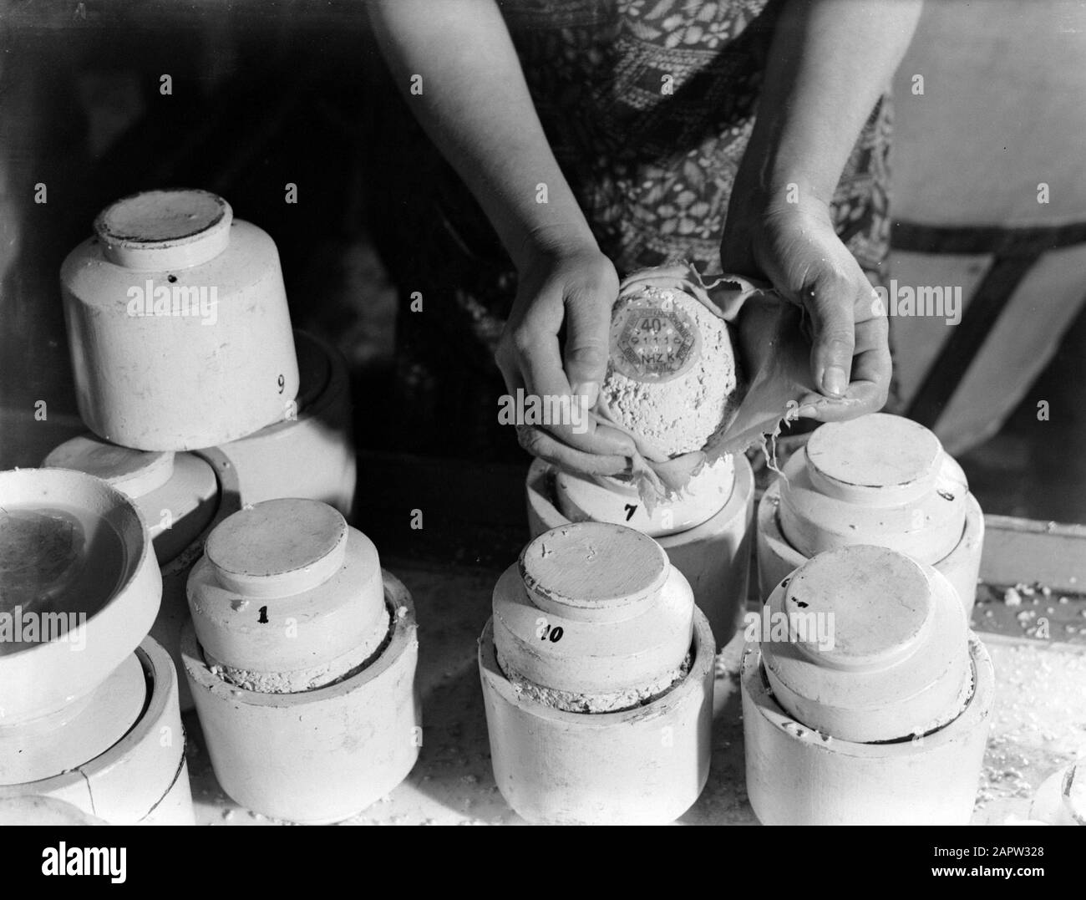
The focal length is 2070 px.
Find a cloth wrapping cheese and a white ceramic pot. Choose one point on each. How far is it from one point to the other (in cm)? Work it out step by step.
Cloth wrapping cheese: at (756, 365), depth: about 141.5 cm
White ceramic pot: at (596, 679), depth: about 130.0 cm
Difference in the image plane: about 23.0 cm
Depth difference = 141.5 - 130.0 = 11.5 cm
Straight-line distance = sqrt(difference in the image plane^2 + depth difference^2) = sqrt(23.0^2 + 11.5^2) = 25.7 cm
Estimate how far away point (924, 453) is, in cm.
142.2
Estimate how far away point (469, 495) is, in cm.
165.9
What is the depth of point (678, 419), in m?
1.382
